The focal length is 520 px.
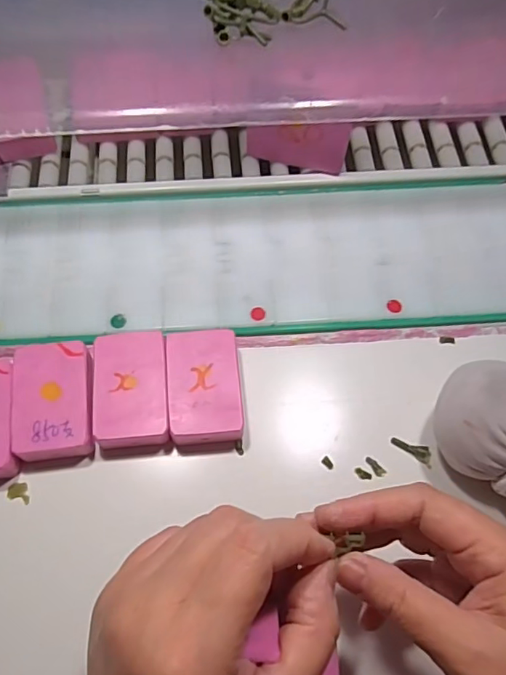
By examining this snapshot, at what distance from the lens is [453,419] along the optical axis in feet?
0.944

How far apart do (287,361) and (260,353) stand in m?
0.019

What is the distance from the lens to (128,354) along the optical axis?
0.326 m

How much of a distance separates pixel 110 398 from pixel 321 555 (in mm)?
173

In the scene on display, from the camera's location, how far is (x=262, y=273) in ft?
1.217

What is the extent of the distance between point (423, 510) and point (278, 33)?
11.81 inches

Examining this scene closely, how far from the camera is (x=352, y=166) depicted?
0.437 metres

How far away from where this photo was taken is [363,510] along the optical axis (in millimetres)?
219

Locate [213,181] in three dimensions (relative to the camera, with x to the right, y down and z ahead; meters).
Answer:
(-0.033, -0.125, 0.428)

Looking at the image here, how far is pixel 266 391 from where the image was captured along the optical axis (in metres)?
0.339

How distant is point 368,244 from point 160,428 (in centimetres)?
20.3

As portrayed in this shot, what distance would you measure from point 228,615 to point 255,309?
228 mm

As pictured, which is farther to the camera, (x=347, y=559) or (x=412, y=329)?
(x=412, y=329)

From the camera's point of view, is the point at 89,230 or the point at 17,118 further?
the point at 17,118

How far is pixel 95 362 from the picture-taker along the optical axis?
1.061 feet

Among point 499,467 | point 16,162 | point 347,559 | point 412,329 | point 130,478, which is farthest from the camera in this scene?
point 16,162

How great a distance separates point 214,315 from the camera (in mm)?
354

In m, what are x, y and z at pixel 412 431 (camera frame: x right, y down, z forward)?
(0.101, 0.061, 0.329)

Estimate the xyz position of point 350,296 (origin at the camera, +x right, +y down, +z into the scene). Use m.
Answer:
(0.068, -0.028, 0.367)

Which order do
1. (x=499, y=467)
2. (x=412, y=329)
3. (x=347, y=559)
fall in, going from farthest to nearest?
(x=412, y=329) > (x=499, y=467) > (x=347, y=559)

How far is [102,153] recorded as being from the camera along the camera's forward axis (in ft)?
1.423

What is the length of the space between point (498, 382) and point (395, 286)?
11.0 cm
